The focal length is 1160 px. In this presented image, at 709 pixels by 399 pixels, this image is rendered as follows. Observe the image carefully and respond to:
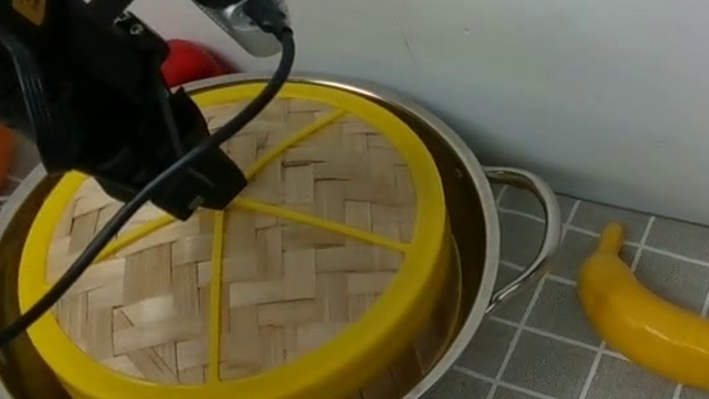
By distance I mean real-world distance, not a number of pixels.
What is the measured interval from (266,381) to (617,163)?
0.868ft

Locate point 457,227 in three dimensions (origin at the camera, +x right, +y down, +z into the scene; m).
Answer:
(0.056, 0.015, 0.629)

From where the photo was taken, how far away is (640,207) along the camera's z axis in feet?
2.338

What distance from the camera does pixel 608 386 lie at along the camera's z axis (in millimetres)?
629

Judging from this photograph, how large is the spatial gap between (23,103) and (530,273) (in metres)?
0.283

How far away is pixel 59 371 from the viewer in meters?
0.586

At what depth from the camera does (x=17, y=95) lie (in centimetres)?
47.0

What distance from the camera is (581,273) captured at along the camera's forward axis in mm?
658

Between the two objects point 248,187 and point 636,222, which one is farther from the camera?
point 636,222

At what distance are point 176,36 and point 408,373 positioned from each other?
0.300 metres

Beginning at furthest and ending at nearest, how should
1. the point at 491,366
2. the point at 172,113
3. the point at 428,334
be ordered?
the point at 491,366
the point at 428,334
the point at 172,113

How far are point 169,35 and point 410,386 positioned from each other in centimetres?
30.6

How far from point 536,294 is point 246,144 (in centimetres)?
19.0

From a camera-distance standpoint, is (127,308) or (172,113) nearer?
(172,113)

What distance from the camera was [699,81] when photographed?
2.014 ft

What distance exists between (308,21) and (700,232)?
10.62 inches

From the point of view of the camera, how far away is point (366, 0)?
668 millimetres

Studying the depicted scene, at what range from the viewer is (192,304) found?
0.581 meters

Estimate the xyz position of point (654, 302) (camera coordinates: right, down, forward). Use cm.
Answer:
(16.5, 5.7, 62.9)

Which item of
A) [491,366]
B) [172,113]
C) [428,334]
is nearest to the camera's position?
[172,113]

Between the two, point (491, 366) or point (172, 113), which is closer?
point (172, 113)

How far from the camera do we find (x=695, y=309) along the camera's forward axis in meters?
0.655

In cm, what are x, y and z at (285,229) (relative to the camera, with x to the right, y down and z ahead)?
(-3.5, 1.5, 59.9)
